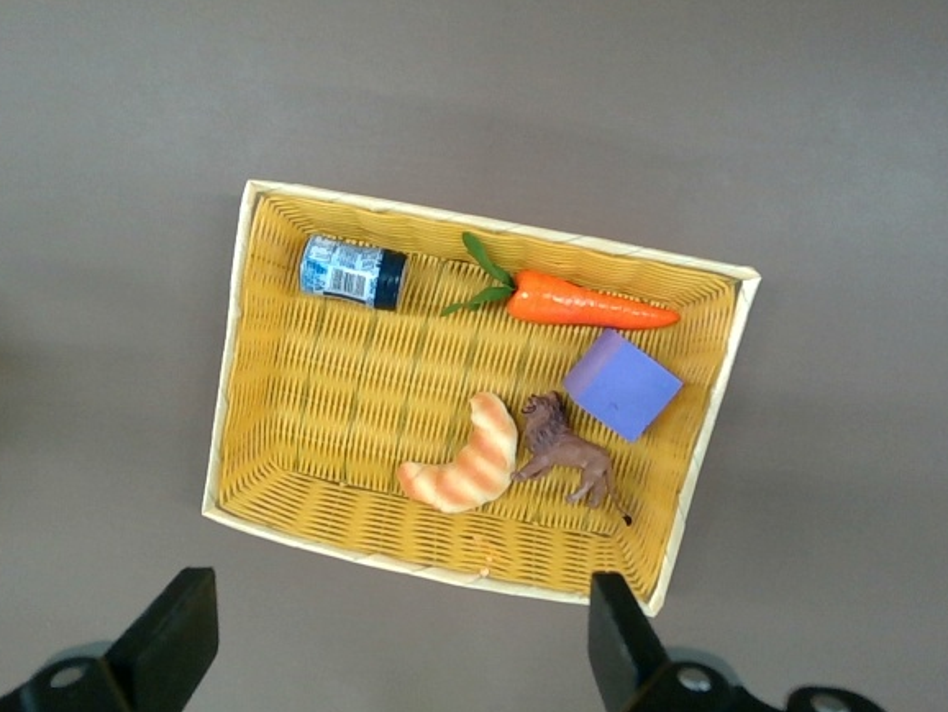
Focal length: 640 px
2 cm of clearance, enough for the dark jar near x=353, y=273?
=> No.
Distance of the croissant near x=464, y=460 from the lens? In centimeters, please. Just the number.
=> 46.8
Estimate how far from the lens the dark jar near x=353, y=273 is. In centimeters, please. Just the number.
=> 42.7
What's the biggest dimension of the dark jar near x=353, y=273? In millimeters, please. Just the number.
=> 69
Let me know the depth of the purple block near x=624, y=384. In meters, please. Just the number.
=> 0.437
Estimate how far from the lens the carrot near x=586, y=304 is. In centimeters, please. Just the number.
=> 45.1
